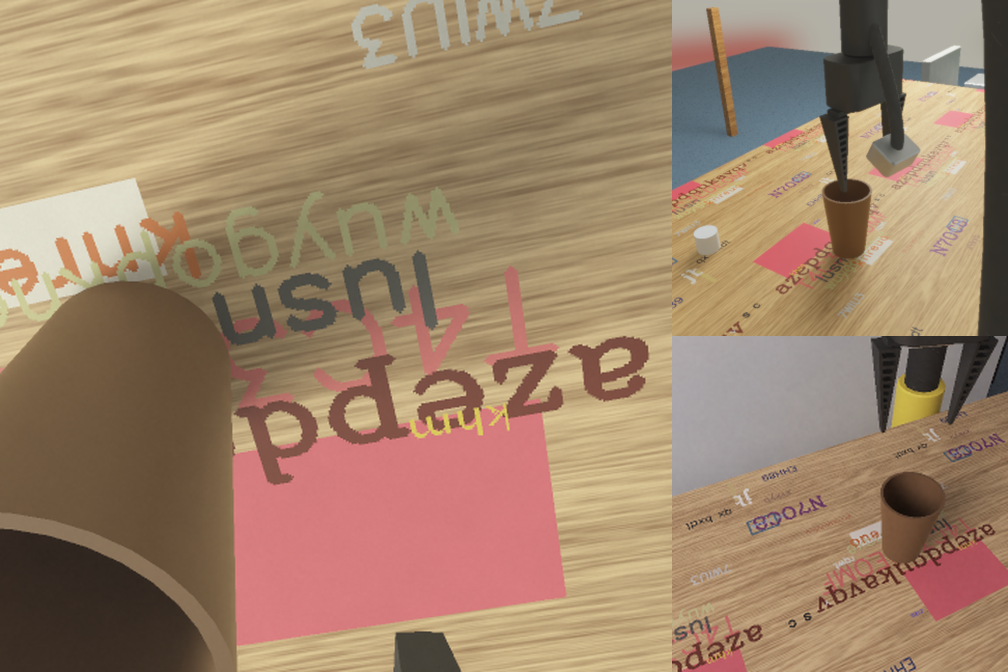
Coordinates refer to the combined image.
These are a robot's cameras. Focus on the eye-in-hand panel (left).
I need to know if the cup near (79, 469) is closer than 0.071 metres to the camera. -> No.
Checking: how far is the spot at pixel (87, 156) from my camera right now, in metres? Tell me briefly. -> The spot at pixel (87, 156) is at a depth of 0.207 metres.
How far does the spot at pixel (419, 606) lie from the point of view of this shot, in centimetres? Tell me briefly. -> The camera sees the spot at pixel (419, 606) at a depth of 27.5 centimetres.
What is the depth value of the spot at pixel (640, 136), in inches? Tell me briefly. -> The z-distance from the camera to the spot at pixel (640, 136) is 8.1 inches.
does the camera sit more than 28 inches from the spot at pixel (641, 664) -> No.
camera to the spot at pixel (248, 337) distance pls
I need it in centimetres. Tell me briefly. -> The range from the camera to the spot at pixel (248, 337) is 23.1 centimetres.
